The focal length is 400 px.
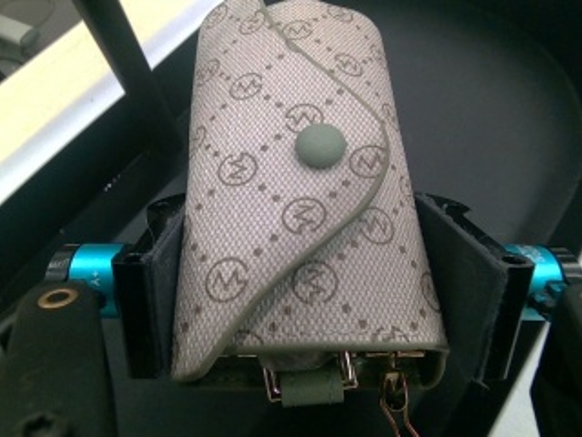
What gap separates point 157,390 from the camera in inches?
4.88

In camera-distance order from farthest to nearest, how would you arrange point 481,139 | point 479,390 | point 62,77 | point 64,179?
point 62,77
point 481,139
point 64,179
point 479,390

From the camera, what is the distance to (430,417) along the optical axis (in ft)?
0.382

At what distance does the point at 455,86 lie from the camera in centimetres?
16.9

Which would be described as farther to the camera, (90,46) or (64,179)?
(90,46)

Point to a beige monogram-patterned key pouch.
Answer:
(293, 210)

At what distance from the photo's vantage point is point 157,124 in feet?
0.484

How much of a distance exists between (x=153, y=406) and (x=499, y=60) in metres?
0.191

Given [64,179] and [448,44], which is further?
[448,44]

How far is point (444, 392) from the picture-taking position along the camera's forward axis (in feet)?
0.391

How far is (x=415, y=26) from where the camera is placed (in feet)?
0.606

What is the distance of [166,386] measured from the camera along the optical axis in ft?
0.408

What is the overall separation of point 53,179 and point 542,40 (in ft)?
0.670

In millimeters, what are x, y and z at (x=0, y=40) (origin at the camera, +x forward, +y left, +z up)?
(1006, 783, 479)

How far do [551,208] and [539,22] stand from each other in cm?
8.5

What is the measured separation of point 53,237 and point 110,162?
35 millimetres

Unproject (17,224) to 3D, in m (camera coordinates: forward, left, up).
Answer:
(0.129, 0.094, -0.002)

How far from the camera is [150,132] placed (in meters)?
0.151
